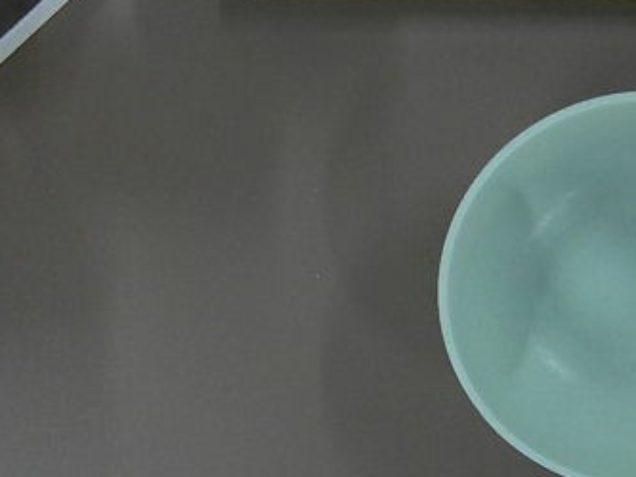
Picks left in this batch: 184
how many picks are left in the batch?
184 picks left
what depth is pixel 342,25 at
I'd estimate 37 cm.
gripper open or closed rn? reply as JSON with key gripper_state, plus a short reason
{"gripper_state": "unknown", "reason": "no fingers or jaws visible in the frame"}
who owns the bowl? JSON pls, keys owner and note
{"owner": null, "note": "can't tell ownership from a photo"}
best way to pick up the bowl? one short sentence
Pinch the rim with one finger inside and one outside, then lift slowly while keeping it level.
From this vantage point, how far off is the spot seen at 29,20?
38 cm from the camera.
